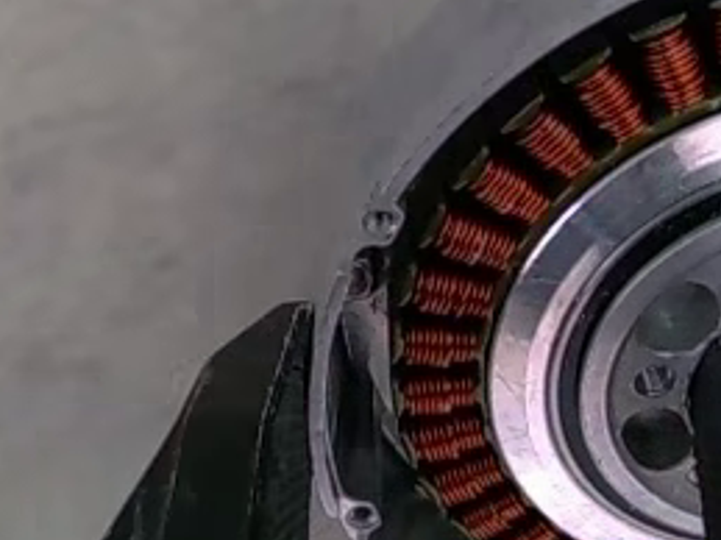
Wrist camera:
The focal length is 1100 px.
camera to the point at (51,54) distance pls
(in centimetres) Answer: 11.8 cm.
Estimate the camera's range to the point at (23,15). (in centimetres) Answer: 11.6 cm.
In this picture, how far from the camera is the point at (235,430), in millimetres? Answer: 80 mm.
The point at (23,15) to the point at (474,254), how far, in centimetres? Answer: 5.5 cm.
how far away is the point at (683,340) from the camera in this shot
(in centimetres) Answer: 9.6 cm.
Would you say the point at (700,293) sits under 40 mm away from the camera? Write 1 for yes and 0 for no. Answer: 0
